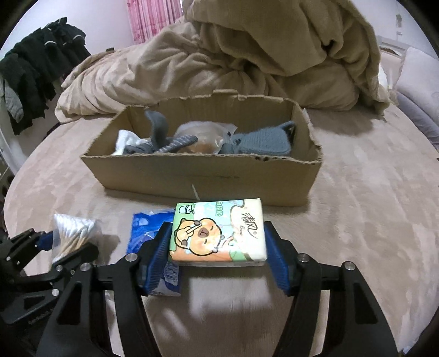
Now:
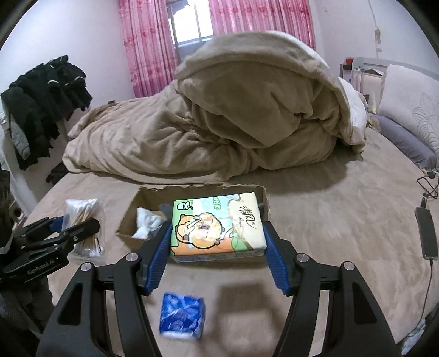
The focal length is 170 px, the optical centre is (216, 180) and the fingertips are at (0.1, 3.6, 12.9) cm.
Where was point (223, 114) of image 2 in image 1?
[240, 25]
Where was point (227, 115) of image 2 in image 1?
[244, 25]
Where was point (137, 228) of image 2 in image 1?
[115, 150]
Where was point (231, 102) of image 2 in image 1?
[252, 8]
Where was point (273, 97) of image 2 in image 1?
[302, 9]
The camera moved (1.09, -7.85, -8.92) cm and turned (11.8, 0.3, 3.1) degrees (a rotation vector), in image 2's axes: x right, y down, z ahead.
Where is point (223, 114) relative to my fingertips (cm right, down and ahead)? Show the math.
Match in image 1: (240, 25)
Lens distortion: too large to triangulate
Depth: about 32.2 cm
Right of the camera: about 1.4 cm
Down from the camera: about -13.1 cm
Offset = (right, down, depth) - fingertips = (1.4, -13.1, 32.2) - (0.1, 3.6, 12.9) = (1.3, -16.7, 19.3) cm
Is that point where the fingertips would close? no
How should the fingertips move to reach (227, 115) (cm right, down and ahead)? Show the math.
Match in image 1: (244, 25)
Lens distortion: too large to triangulate
Depth: about 32.2 cm
Right of the camera: about 2.1 cm
Down from the camera: about -12.9 cm
Offset = (right, down, depth) - fingertips = (2.1, -12.9, 32.2) - (0.1, 3.6, 12.9) = (2.0, -16.5, 19.3) cm
Is that point where the fingertips would close? no
